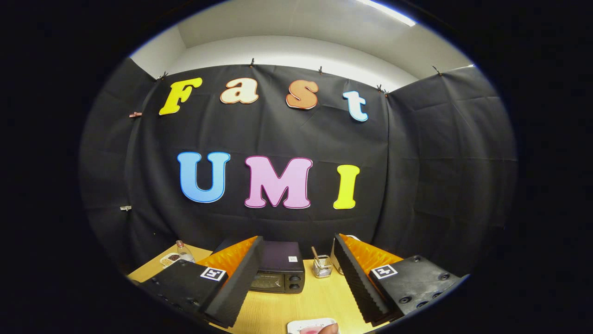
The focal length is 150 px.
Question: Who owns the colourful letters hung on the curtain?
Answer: Can't tell from the photo

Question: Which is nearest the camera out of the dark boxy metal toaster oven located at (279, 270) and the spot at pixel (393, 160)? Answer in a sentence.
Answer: The dark boxy metal toaster oven located at (279, 270) is closer to the camera.

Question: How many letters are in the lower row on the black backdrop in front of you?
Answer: There are three letters in the lower row.

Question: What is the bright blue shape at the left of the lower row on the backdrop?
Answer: A letter U

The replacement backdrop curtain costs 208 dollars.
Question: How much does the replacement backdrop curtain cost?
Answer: 208 dollars

